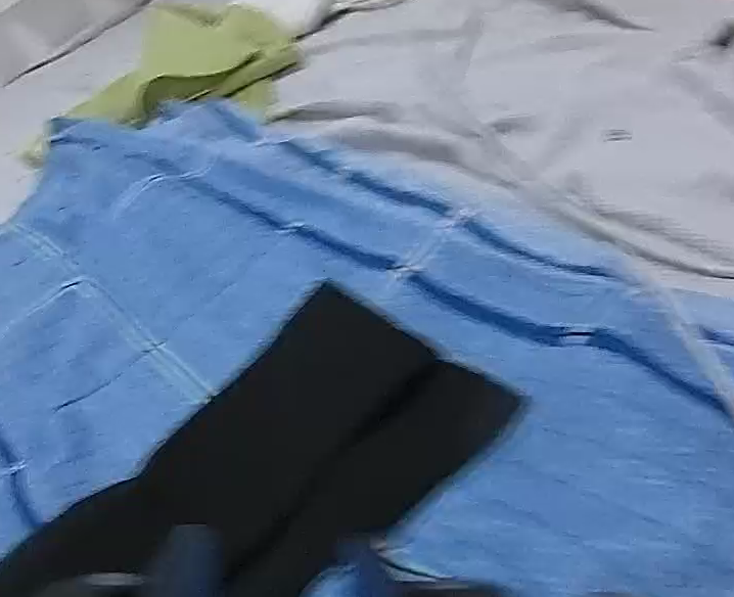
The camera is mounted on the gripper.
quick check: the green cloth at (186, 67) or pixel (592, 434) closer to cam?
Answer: The closer one is pixel (592, 434).
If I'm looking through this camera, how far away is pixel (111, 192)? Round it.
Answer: Approximately 51 cm.
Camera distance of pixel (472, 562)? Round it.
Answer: I'd say 22 cm.
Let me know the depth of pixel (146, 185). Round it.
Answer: 50 cm or so.
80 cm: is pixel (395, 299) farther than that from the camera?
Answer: no
